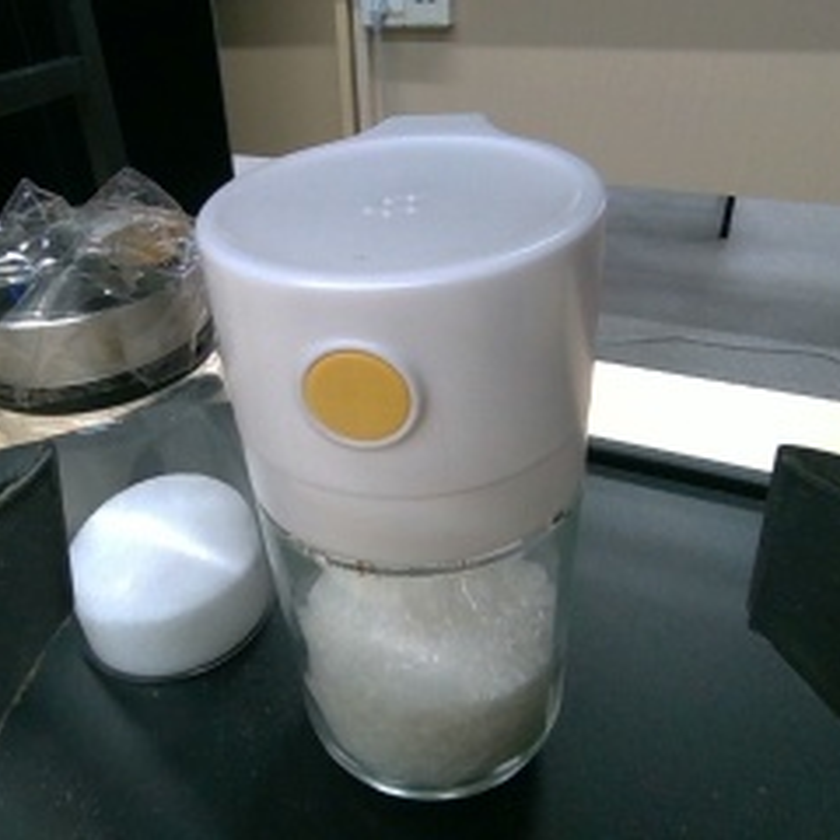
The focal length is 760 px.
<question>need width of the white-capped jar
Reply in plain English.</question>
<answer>In reality, the white-capped jar is 5.4 centimeters wide.</answer>
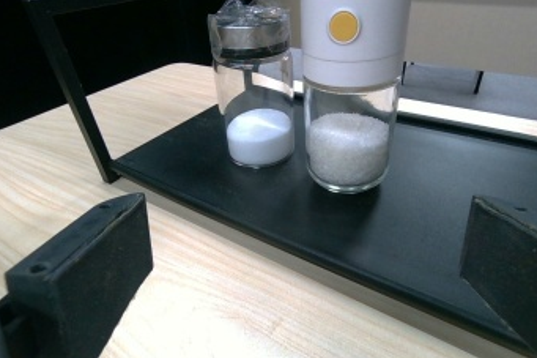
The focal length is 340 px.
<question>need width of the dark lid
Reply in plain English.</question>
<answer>In reality, the dark lid is 2.8 centimeters wide.</answer>
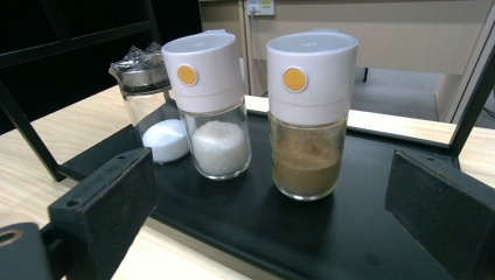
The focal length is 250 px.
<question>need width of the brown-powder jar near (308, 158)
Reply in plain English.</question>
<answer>In reality, the brown-powder jar near (308, 158) is 5.4 centimeters wide.</answer>
